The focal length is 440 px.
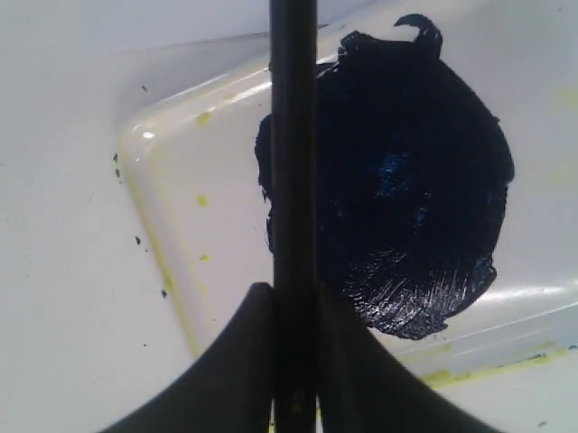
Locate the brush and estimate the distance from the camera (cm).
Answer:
(293, 180), 9.7 cm

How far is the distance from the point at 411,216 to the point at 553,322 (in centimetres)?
8.7

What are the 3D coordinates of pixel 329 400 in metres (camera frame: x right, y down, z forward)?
(0.008, 0.041, 0.090)

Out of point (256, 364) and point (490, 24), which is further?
point (490, 24)

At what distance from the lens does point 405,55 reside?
23.0 cm

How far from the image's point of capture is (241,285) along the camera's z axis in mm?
260

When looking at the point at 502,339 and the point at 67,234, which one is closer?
the point at 502,339

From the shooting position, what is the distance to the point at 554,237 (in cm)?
22.4

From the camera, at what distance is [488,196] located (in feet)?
0.748

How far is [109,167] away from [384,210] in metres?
0.165

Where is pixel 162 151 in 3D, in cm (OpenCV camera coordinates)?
(-7.4, -2.6, 26.2)

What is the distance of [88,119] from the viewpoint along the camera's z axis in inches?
10.70

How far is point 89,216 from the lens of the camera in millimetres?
278

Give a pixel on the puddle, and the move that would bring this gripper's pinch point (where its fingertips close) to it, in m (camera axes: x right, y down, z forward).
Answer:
[406,207], offset (0.061, -0.026, 0.116)

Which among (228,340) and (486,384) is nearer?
(228,340)

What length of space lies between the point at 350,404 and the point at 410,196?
180mm

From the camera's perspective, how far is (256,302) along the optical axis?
10.2 cm

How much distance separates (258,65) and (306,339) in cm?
17.8

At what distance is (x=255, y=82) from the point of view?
245mm
